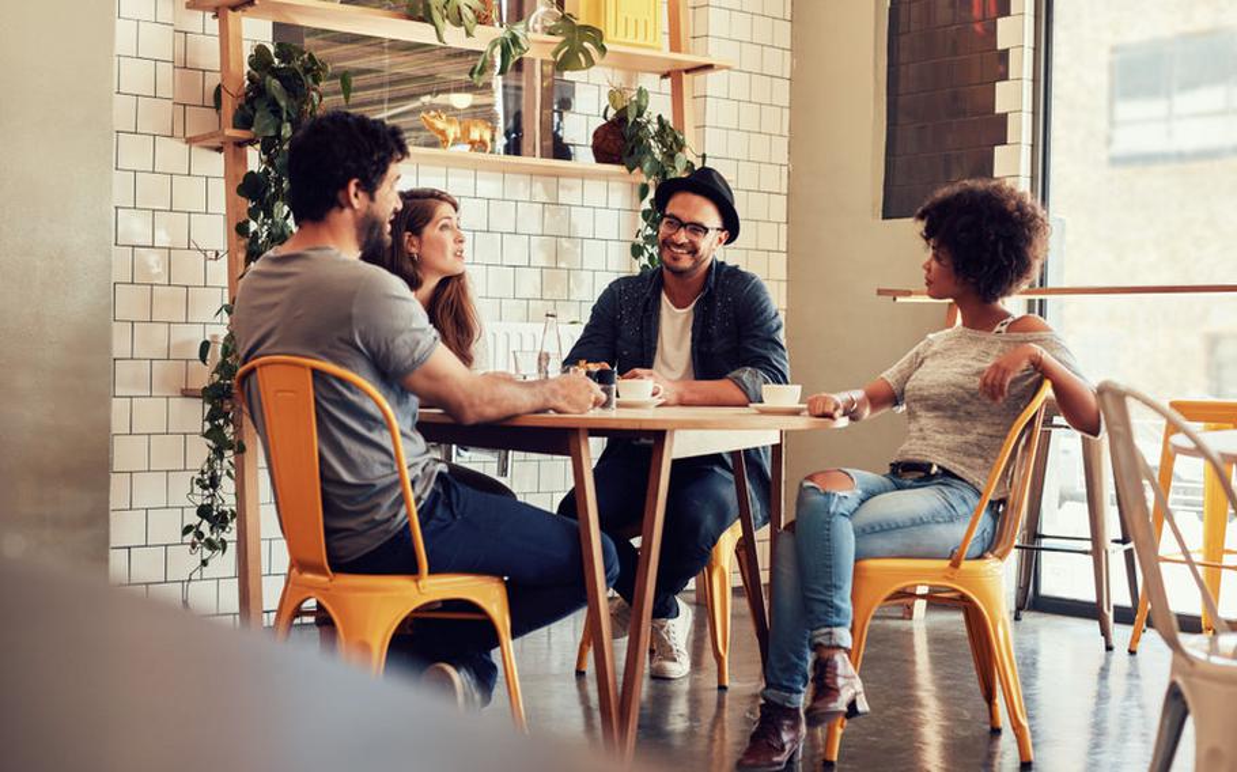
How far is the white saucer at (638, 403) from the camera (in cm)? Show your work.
Edges: (616, 404), (660, 403)
True size ≈ 9.7 cm
Apparent size = sqrt((660 - 616)^2 + (404 - 403)^2) = 44 px
Focal length ≈ 1470 px
Depth = focal length * true size / apparent size = 1470 * 9.7 / 44 = 324.1 cm
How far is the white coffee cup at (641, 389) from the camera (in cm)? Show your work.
Edges: (617, 389), (660, 389)
True size ≈ 9.3 cm
Apparent size = 660 - 617 = 43 px
Depth = focal length * true size / apparent size = 1470 * 9.3 / 43 = 317.9 cm
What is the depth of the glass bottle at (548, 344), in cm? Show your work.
Edges: (553, 311), (544, 378)
True size ≈ 16.4 cm
Apparent size = sqrt((553 - 544)^2 + (378 - 311)^2) = 68 px
Depth = focal length * true size / apparent size = 1470 * 16.4 / 68 = 354.5 cm
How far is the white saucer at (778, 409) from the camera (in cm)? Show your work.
Edges: (752, 408), (806, 410)
True size ≈ 11.6 cm
Apparent size = sqrt((806 - 752)^2 + (410 - 408)^2) = 54 px
Depth = focal length * true size / apparent size = 1470 * 11.6 / 54 = 315.8 cm
